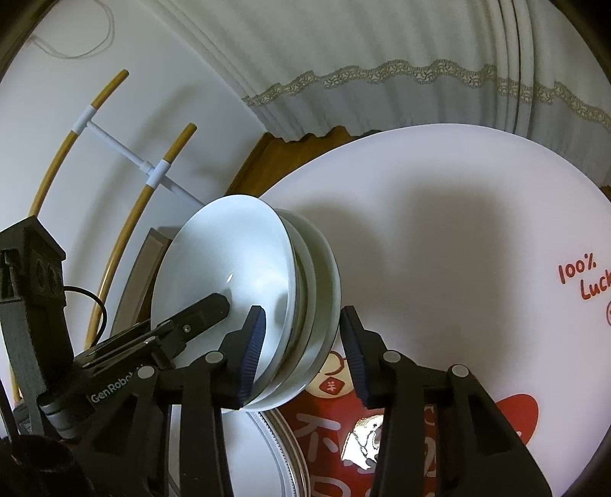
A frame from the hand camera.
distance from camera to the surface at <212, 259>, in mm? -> 161 millimeters
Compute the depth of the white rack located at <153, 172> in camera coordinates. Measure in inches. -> 33.6 inches
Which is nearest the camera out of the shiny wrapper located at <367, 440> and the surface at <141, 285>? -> the shiny wrapper located at <367, 440>
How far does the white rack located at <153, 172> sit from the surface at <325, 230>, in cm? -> 98.3 centimeters
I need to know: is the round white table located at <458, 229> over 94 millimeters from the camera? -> yep
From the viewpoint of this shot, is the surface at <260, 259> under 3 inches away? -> nope
